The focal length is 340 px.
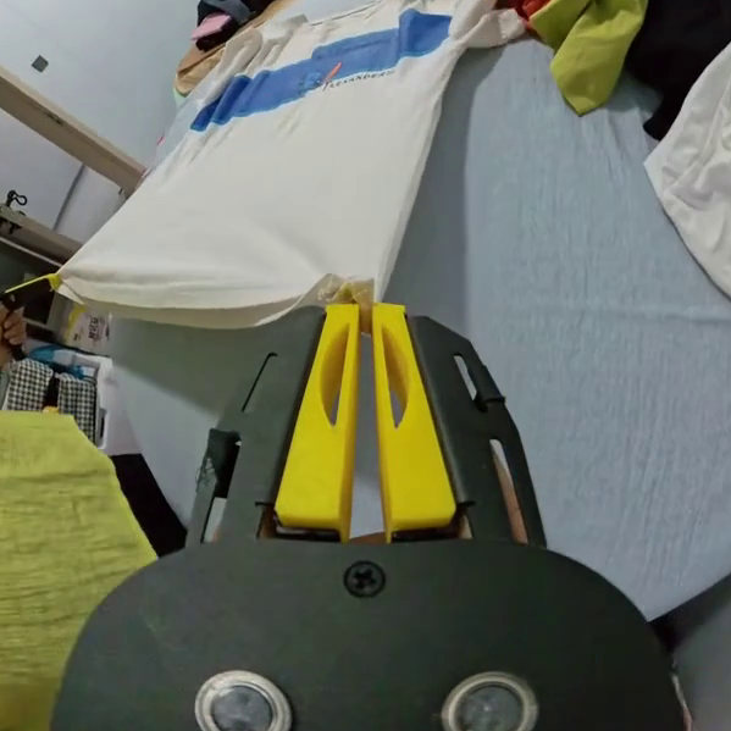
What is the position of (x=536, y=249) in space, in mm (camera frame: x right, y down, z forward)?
(236, -155, 413)

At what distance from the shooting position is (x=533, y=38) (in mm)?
442

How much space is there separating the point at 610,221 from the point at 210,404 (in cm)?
72.7

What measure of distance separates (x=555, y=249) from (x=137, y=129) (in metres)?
4.697

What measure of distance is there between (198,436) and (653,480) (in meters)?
0.726

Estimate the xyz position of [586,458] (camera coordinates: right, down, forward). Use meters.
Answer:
(0.264, 0.118, 0.354)

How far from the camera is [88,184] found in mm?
3140

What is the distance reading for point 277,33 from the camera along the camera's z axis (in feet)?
2.597

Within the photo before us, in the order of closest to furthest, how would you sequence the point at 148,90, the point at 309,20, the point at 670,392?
the point at 670,392, the point at 309,20, the point at 148,90

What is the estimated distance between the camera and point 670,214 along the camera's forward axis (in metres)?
0.327

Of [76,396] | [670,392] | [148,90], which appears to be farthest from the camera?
[148,90]

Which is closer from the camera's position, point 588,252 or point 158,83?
point 588,252

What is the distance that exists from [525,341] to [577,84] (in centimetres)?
45.7

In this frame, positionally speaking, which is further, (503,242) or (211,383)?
(211,383)

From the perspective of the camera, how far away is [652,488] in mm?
313

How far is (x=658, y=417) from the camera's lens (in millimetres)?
322

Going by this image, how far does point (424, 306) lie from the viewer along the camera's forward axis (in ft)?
1.526

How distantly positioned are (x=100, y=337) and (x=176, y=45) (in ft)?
12.861

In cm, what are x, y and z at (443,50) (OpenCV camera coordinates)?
(15.0, -59.5, 46.2)

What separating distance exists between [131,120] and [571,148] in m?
4.653

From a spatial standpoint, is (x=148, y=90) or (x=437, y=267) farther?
(x=148, y=90)

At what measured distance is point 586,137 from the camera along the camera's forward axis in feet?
1.291

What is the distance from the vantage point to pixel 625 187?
0.365 metres
